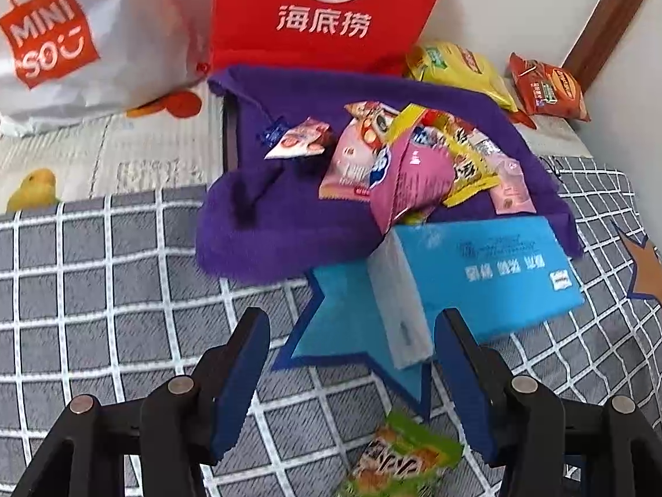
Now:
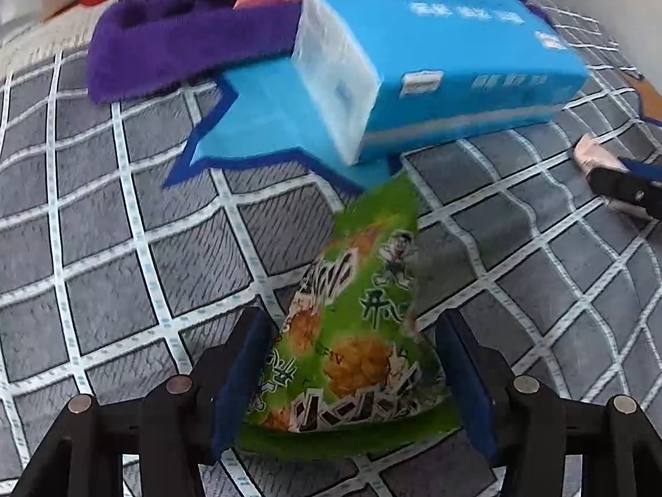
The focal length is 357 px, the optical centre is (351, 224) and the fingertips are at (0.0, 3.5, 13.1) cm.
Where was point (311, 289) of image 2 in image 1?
[377, 458]
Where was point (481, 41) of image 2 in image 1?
[508, 299]
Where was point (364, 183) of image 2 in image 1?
[405, 384]
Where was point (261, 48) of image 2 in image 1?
[345, 257]
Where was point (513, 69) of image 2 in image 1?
[523, 323]
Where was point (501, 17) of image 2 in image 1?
[528, 265]
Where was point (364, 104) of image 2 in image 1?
[419, 354]
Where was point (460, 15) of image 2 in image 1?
[499, 273]
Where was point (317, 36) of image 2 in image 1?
[395, 278]
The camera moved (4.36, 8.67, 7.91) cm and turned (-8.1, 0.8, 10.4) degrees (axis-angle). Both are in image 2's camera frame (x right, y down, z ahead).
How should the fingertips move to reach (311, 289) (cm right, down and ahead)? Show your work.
Match in image 1: (377, 458)
Lens distortion: too large to triangulate
Depth by eye ~ 10.4 cm
Right of the camera = (x - centre x) * depth / focal length = (311 - 351) * 10.4 / 357 = -1.2 cm
Down from the camera = (y - centre y) * depth / focal length = (289 - 224) * 10.4 / 357 = 1.9 cm
Offset = (right, down, depth) - fingertips = (-1.2, 1.9, 10.4) - (0.0, 3.5, 13.1) = (-1.2, -1.6, -2.7) cm
Between the fingers? no
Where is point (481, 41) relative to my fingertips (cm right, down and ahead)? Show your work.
Match in image 1: (508, 299)
Lens distortion: too large to triangulate
Depth by eye ~ 14.3 cm
Right of the camera ~ 6.1 cm
Down from the camera ~ -8.5 cm
Offset = (right, down, depth) - fingertips = (6.1, -8.5, 14.3) - (0.0, 3.5, 13.1) = (6.1, -12.0, 1.2) cm
Between the fingers? no
